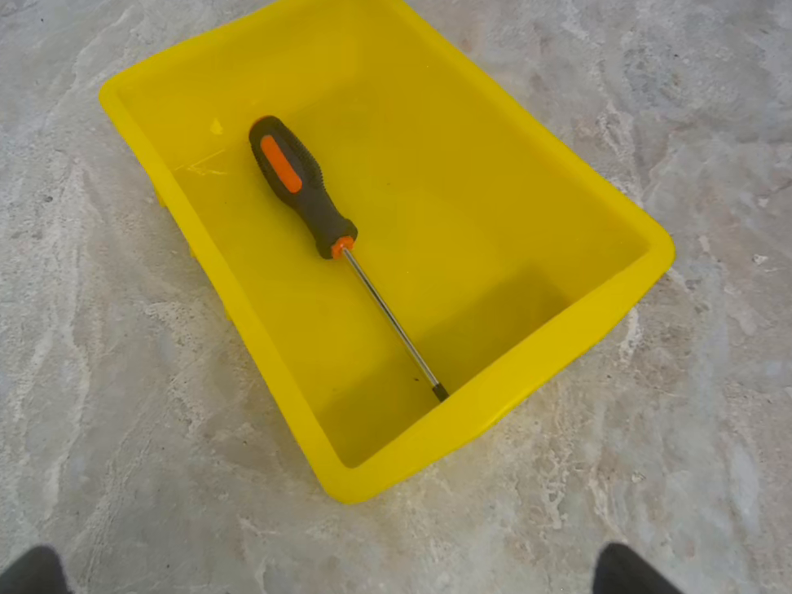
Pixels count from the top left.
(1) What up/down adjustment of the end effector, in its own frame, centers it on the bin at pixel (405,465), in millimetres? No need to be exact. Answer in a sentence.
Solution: For the arm to point straight at the bin at pixel (405,465), its up/down shift in gripper coordinates is 63 millimetres down.
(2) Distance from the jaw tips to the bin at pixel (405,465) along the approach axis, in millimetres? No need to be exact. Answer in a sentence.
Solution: The remaining forward travel before the fingers are even with the bin is 83 millimetres.
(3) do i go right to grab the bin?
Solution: yes
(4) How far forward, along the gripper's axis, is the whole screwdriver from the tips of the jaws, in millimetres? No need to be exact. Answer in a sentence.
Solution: Along the tool axis, the whole screwdriver sits beyond the tool tip by 235 millimetres.
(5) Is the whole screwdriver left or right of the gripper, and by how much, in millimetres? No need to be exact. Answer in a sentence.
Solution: Laterally, the whole screwdriver lies away from the gripper tips by 12 millimetres to the left.
